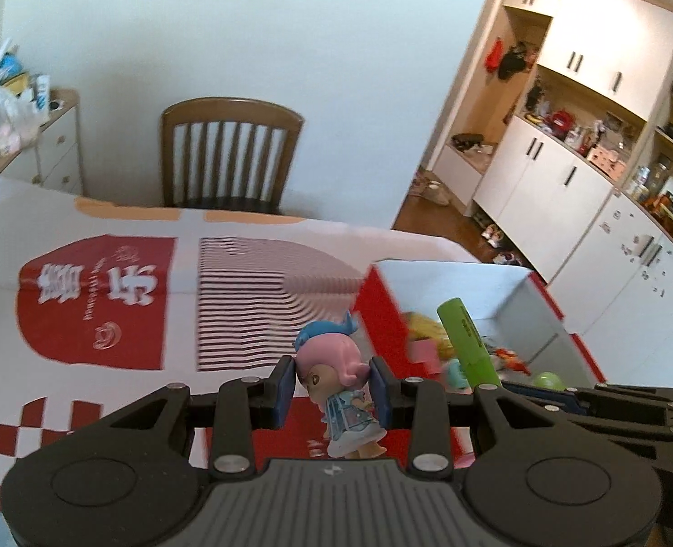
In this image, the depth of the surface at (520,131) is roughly 6.8 feet.
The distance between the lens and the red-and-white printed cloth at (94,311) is 1.0 feet.
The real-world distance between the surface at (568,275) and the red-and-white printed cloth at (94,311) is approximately 7.5 feet.
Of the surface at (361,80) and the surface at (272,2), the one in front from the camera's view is the surface at (272,2).
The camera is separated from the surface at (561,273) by 6.0 feet.
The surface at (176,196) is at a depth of 3.5 feet.
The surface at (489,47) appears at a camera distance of 7.5 feet.
